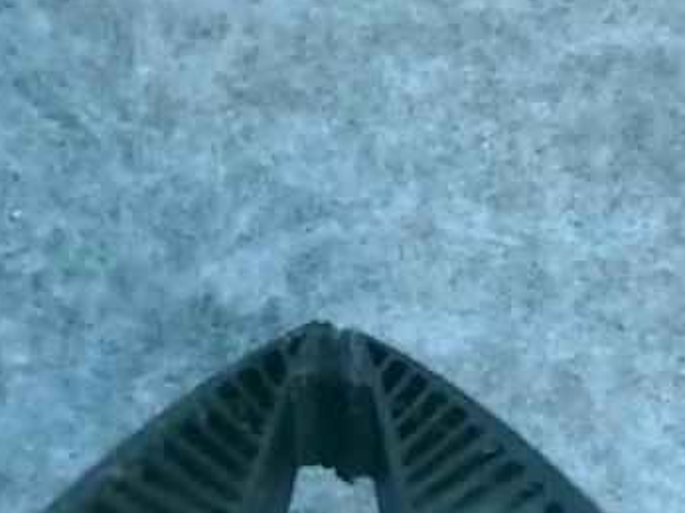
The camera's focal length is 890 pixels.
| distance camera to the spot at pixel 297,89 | 14.0 centimetres |
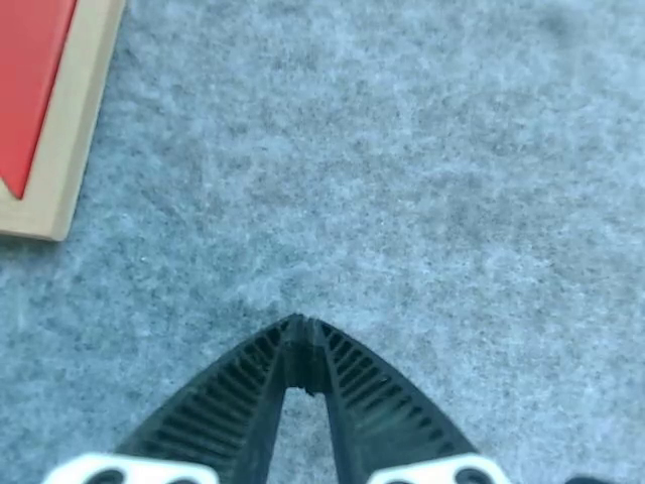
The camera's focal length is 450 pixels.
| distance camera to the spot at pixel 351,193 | 14.2 centimetres |
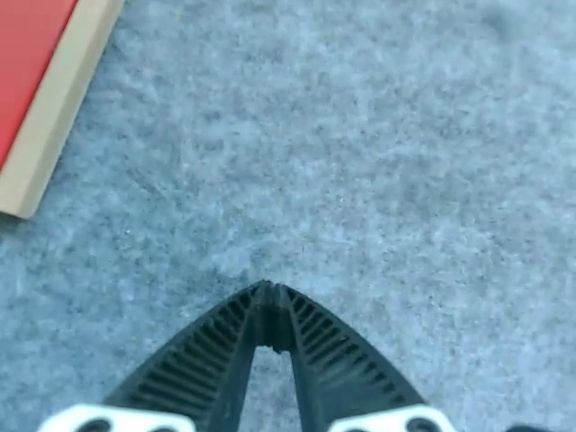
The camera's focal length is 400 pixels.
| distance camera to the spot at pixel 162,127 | 14.3 centimetres |
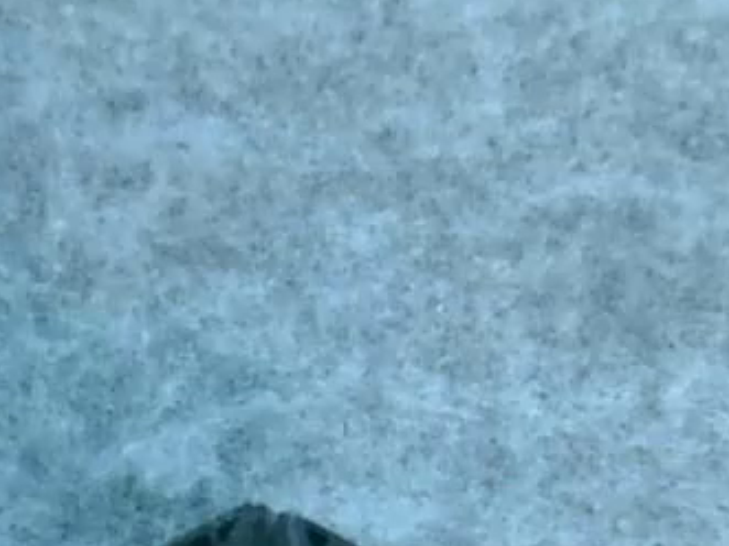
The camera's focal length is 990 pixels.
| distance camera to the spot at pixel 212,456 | 13.5 centimetres |
